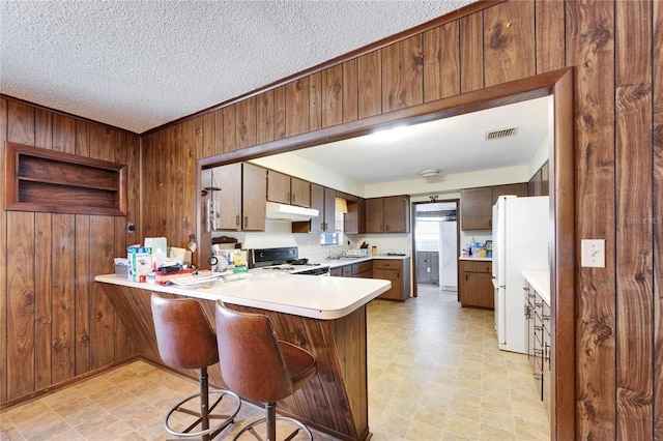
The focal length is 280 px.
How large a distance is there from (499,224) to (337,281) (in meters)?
2.25

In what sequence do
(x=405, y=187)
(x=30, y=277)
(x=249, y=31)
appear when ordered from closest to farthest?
1. (x=249, y=31)
2. (x=30, y=277)
3. (x=405, y=187)

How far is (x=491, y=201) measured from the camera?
15.7 ft

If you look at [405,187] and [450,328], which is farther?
[405,187]

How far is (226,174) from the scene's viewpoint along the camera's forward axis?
283cm

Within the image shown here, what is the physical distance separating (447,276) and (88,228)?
6.47 meters

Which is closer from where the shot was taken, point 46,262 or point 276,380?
point 276,380

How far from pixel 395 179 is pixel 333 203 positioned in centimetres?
156

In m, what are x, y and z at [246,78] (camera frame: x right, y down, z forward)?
(-0.61, -1.01, 1.97)

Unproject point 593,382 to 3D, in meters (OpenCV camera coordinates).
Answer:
(1.08, 0.67, 1.14)

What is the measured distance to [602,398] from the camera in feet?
3.70

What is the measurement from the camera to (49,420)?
198 cm

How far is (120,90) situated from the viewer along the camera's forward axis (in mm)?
2113

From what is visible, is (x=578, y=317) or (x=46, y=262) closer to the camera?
(x=578, y=317)

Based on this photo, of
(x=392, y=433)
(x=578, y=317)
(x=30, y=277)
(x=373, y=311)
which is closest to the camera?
(x=578, y=317)

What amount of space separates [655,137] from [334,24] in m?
1.48

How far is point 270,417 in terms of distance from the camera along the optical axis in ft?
4.49

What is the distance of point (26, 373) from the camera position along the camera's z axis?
2217 millimetres

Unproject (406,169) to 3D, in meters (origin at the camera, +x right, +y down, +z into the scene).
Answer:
(1.28, -0.88, 4.73)

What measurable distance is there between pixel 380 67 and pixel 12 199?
9.61ft

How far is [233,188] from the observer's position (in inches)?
115

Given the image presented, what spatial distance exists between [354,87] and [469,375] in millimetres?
2622

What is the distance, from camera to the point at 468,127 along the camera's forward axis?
294 cm
